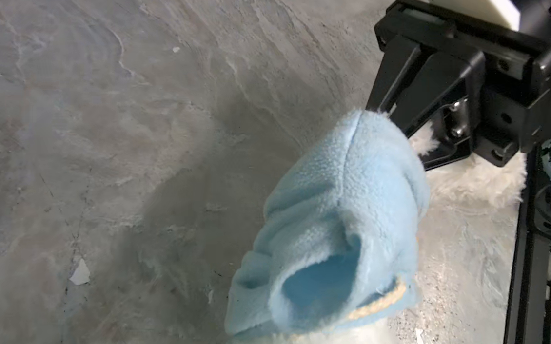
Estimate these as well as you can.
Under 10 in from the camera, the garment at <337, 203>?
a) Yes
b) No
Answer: a
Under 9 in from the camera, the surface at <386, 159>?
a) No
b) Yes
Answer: b
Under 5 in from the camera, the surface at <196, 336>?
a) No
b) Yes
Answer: a
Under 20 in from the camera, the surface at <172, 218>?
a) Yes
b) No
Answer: a
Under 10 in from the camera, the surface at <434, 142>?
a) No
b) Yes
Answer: b
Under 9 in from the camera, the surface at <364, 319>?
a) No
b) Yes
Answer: b
